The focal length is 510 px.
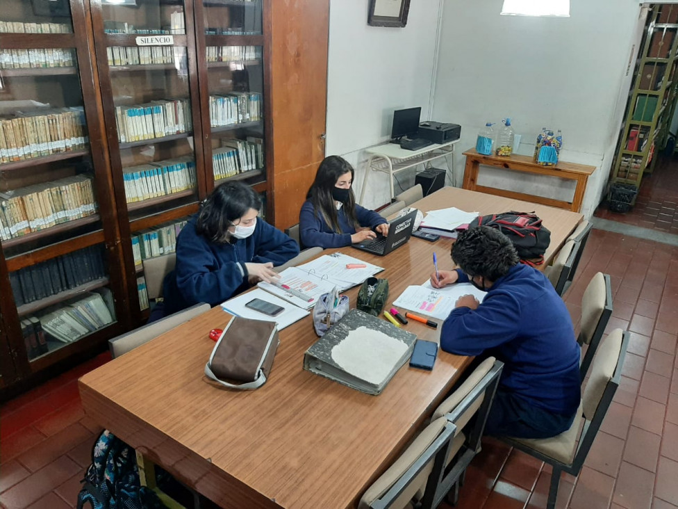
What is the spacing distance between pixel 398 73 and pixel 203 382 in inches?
172

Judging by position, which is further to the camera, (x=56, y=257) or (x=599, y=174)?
(x=599, y=174)

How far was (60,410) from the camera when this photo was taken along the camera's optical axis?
2543mm

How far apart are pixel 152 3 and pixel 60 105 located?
787 millimetres

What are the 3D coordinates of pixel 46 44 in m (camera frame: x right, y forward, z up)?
(-1.31, 2.29, 0.95)

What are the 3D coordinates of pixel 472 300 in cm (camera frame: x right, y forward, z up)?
(51, 193, -17)

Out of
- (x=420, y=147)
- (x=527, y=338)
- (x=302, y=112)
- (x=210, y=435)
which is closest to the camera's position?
(x=210, y=435)

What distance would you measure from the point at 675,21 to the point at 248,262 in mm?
5980

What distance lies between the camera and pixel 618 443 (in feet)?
8.00

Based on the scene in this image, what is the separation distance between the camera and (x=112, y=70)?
2705 millimetres

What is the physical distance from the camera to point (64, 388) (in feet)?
8.91

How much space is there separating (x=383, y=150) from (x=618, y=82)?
2.32 metres

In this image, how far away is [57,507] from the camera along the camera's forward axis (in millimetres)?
2016

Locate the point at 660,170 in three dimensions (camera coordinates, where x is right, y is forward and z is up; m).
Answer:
(4.79, 7.57, 1.25)

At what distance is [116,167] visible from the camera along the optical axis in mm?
2729

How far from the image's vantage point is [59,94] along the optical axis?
256 centimetres

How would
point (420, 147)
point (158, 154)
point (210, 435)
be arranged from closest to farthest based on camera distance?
point (210, 435) < point (158, 154) < point (420, 147)

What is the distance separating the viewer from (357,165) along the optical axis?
16.3 feet

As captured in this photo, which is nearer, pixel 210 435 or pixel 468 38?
pixel 210 435

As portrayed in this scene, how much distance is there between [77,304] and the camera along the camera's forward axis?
2.87m

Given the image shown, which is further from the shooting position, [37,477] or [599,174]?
[599,174]

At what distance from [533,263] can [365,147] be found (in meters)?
2.77

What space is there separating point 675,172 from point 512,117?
3751mm
